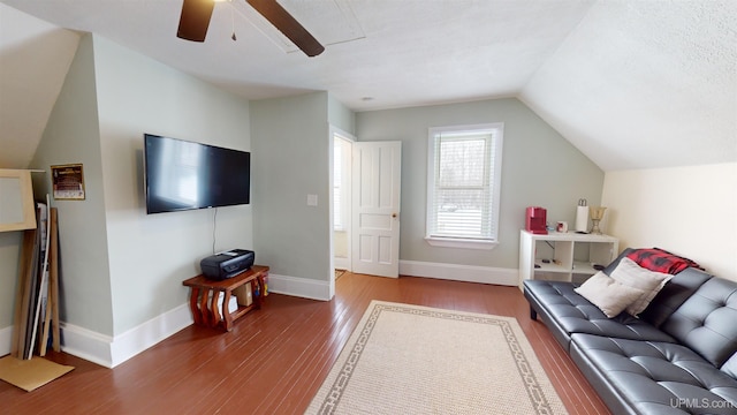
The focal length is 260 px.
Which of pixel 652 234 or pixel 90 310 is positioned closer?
pixel 90 310

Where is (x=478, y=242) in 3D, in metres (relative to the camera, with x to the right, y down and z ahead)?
(1.52, 0.49, 3.55)

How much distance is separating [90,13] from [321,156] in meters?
1.91

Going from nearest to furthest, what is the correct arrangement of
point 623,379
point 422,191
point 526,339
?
point 623,379 → point 526,339 → point 422,191

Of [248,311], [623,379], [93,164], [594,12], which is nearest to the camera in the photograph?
[623,379]

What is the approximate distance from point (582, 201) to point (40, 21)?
5.06 m

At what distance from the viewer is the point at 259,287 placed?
2.85 meters

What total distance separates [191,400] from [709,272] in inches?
149

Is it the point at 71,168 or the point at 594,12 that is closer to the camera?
the point at 594,12

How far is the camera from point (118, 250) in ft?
6.43

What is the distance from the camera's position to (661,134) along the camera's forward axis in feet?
6.74

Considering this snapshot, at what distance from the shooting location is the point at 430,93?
312cm

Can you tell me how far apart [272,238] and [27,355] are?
6.71 feet

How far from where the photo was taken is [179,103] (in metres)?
2.36

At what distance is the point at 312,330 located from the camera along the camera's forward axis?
2438mm

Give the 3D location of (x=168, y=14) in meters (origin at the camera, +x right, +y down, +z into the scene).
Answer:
(-1.23, -1.19, 1.59)

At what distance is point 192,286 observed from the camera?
2.40m

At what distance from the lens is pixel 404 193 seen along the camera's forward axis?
3811mm

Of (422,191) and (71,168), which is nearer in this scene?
(71,168)

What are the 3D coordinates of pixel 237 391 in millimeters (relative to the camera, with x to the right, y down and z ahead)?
(-873, 1227, 1719)

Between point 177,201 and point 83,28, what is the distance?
1.27 meters

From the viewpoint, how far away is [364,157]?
12.4ft

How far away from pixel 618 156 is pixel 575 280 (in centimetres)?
144
